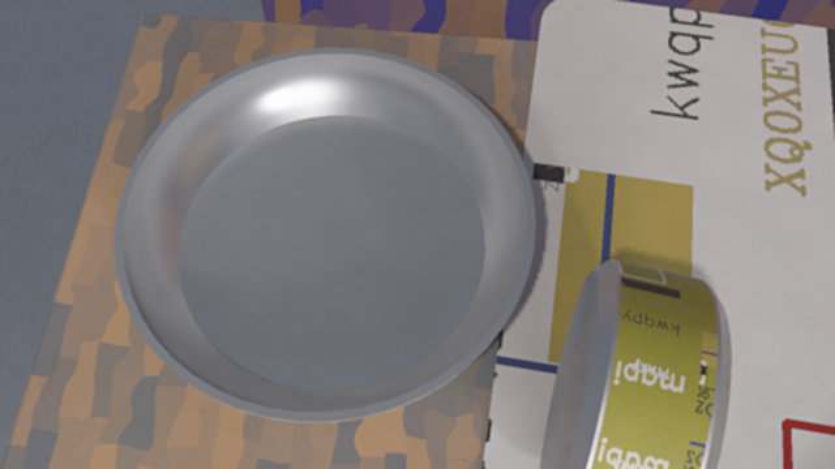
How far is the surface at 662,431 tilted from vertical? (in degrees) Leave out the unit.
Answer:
71
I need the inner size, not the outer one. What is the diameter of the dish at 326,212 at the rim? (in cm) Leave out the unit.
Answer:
14.3
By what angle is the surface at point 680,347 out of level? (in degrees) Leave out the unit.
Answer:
10
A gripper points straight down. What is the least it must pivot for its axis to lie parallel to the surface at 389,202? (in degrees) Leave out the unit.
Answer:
90
